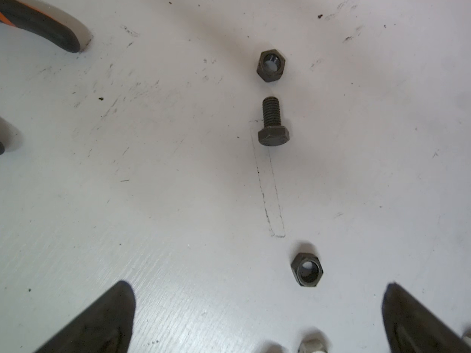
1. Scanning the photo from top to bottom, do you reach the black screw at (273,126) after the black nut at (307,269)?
no
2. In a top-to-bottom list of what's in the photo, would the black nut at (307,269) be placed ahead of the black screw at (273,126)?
no
